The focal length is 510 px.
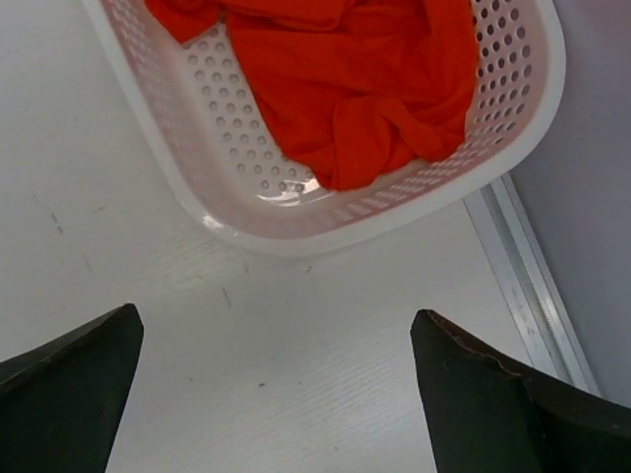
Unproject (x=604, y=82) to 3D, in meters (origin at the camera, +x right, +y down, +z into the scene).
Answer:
(0.164, -0.087, 0.300)

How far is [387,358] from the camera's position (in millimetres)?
377

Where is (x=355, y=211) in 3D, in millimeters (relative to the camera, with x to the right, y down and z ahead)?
(25, -15, 320)

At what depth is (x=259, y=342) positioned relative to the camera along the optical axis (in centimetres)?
37.0

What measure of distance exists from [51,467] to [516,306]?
359mm

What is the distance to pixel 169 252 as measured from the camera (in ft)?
1.199

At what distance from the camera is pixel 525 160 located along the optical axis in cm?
39.2

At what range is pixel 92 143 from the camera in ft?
1.187

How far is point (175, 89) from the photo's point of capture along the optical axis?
35.6cm

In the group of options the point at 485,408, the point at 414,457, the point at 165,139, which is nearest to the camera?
the point at 485,408

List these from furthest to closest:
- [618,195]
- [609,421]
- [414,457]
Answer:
1. [414,457]
2. [618,195]
3. [609,421]

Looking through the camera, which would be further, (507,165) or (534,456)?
(507,165)

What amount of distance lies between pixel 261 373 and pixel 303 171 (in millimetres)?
149

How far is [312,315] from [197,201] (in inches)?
5.33

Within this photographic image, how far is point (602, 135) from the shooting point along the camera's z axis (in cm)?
31.5

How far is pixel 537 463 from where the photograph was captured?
0.243 feet

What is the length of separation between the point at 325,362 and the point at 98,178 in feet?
0.693

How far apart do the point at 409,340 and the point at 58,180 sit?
0.917ft

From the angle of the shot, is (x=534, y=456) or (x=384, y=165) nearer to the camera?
(x=534, y=456)

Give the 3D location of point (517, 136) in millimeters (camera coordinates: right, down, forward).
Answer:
(115, -57, 298)

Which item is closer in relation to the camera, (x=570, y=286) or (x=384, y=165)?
(x=384, y=165)

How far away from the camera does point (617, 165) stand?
1.028ft

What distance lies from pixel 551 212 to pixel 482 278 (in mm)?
71
